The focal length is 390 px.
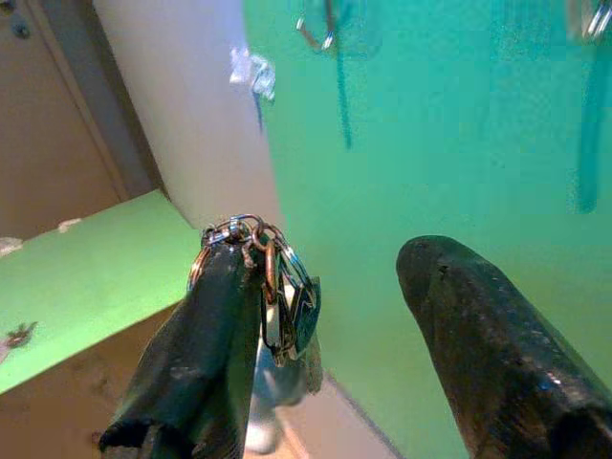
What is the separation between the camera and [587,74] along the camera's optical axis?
10.1 centimetres

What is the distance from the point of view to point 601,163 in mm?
105

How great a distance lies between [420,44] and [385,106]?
0.104 ft

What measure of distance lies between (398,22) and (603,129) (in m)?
0.083

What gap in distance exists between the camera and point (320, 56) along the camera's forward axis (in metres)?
0.197

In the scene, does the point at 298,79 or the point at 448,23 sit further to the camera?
the point at 298,79

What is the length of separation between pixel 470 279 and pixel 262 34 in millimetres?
221

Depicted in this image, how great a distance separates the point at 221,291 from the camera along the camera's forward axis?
71 mm

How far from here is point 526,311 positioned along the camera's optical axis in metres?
0.065

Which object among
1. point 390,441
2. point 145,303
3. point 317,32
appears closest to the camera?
point 317,32

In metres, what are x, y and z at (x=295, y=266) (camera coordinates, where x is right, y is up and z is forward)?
(-0.003, -0.010, 0.098)

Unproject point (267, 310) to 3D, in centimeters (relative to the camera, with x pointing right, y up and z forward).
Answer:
(-0.9, -2.1, 9.6)

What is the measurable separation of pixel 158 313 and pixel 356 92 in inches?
23.68

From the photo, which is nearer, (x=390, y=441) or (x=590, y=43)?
(x=590, y=43)

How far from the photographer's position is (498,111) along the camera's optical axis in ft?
0.412

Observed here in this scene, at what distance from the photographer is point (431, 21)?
136 mm

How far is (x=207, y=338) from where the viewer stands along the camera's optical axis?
0.062m

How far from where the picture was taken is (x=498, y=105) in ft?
0.410

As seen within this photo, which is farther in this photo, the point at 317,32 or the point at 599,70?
the point at 317,32

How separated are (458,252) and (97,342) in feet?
2.321

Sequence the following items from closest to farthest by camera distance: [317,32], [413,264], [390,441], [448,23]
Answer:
[413,264]
[448,23]
[317,32]
[390,441]

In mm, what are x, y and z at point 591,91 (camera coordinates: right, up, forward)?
(75, 35, 101)
